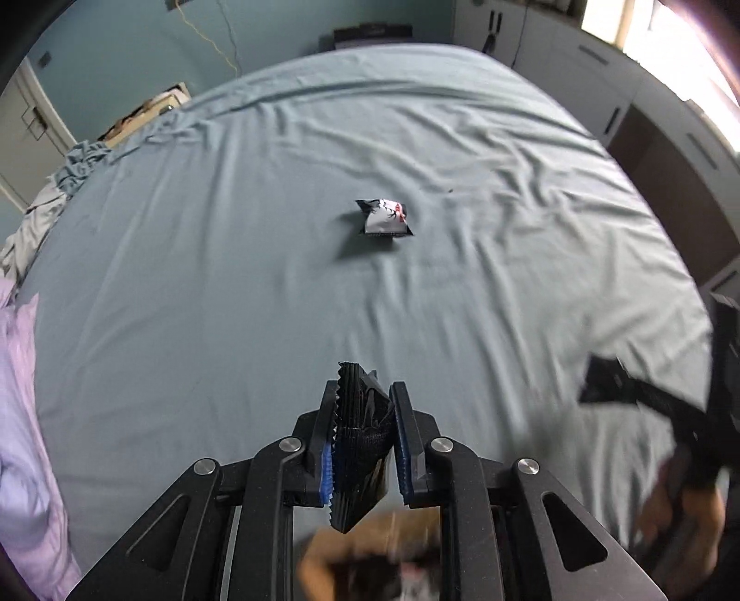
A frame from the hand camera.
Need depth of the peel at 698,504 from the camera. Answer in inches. not in view
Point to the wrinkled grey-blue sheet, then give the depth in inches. 231,259, 12.0 in
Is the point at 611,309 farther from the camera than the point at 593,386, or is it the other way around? the point at 611,309
